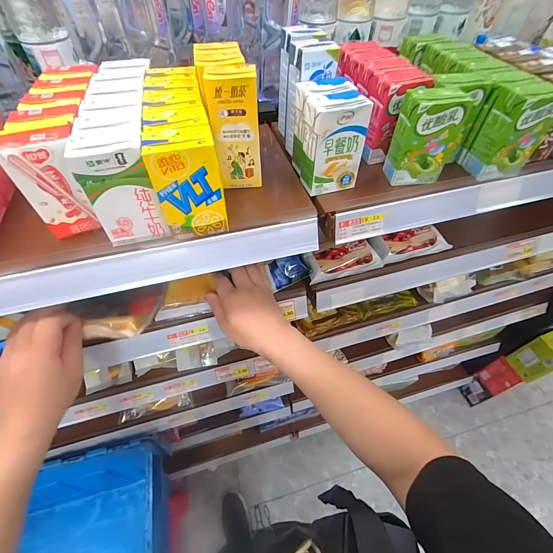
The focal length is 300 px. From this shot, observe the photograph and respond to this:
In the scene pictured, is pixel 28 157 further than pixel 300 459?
No

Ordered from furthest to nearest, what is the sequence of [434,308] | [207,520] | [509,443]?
[509,443], [207,520], [434,308]

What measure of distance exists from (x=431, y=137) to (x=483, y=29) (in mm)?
394

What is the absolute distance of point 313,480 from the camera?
133.1cm

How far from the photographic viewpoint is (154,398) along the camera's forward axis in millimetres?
619

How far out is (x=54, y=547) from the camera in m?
0.84

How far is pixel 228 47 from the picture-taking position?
1.200ft

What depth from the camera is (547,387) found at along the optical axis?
163.4cm

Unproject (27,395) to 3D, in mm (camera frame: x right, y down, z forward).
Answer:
(-266, 127, 317)

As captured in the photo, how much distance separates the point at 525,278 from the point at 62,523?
1463mm

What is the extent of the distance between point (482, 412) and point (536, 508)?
0.39 m

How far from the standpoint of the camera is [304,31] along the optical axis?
1.295 feet

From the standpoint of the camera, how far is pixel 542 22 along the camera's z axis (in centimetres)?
58.3

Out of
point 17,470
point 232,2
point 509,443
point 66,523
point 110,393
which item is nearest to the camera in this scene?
point 17,470

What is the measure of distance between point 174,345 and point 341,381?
0.27 m

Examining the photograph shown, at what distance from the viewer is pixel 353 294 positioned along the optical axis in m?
0.54

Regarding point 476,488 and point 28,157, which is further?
point 476,488

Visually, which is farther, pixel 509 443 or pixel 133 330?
pixel 509 443

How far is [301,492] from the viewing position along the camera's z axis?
1321 mm

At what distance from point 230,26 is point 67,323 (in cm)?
46.8

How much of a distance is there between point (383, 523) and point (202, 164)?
0.39m

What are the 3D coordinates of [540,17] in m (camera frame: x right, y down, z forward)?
(0.514, -0.504, 0.578)

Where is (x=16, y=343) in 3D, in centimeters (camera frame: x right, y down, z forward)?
(-28.5, 7.3, 32.6)
